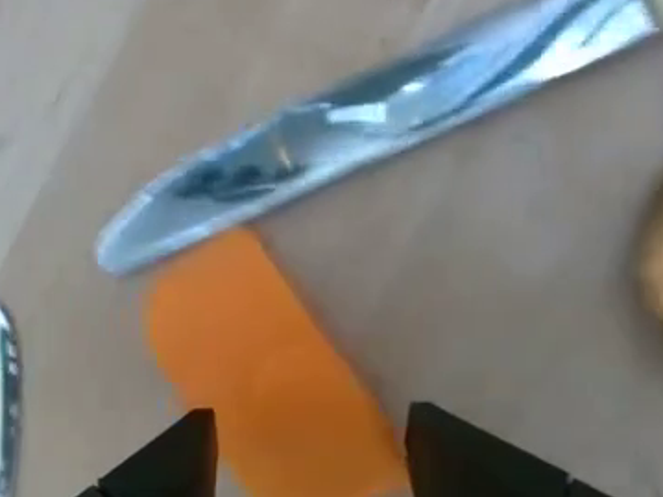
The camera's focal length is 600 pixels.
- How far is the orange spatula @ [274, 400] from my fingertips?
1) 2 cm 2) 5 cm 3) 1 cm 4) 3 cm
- 3
